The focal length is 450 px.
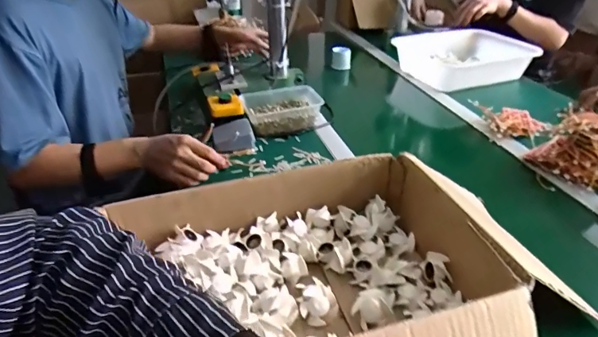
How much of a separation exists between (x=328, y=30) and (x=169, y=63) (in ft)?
2.94

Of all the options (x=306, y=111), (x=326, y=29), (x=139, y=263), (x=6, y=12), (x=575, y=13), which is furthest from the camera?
(x=326, y=29)

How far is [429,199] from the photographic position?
613 millimetres

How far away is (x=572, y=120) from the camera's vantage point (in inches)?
32.20

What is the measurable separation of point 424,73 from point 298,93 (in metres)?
0.56

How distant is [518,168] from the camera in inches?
36.82

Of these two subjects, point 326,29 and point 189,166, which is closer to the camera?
point 189,166

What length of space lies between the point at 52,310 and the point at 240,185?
1.067 feet

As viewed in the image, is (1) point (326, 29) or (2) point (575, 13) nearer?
(2) point (575, 13)

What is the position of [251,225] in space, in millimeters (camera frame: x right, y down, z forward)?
(-67, 81, 634)

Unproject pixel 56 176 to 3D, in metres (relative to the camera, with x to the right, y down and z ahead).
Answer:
(-0.451, 0.014, 0.827)

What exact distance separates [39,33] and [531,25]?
1491 mm

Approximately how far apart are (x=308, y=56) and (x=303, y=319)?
166.6 centimetres

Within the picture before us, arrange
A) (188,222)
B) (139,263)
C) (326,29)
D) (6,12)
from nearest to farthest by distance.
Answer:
(139,263)
(188,222)
(6,12)
(326,29)

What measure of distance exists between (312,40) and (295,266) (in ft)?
5.35

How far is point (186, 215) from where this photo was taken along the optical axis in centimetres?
59.2

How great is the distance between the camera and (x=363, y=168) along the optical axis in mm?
648

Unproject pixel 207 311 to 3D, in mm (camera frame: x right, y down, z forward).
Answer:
(-53, 83, 260)

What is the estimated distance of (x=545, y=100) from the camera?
1.45 metres

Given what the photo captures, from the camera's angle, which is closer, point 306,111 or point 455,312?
point 455,312

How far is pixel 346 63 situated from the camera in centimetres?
138.2

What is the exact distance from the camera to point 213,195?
588 millimetres

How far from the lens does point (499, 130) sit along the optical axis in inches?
37.98
